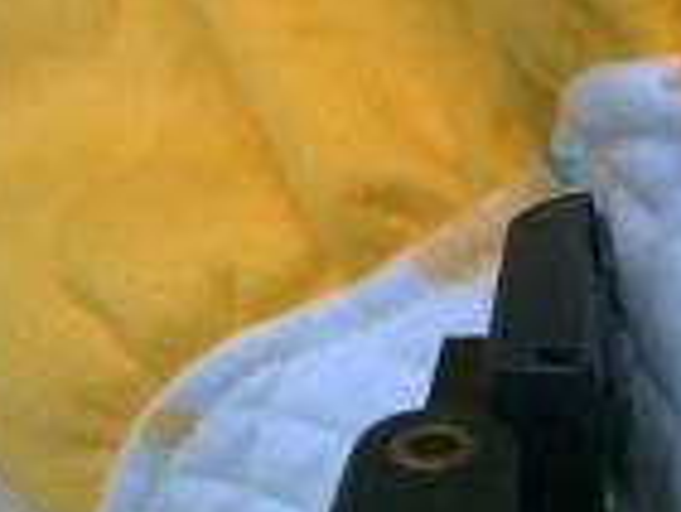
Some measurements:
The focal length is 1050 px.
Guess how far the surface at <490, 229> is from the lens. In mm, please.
116 mm
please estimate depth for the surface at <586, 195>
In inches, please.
3.8 in
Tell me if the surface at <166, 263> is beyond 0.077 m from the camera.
Yep
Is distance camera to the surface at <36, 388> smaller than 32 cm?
Yep
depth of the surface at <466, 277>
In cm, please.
11.6 cm
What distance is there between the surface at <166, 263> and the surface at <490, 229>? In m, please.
0.045 m
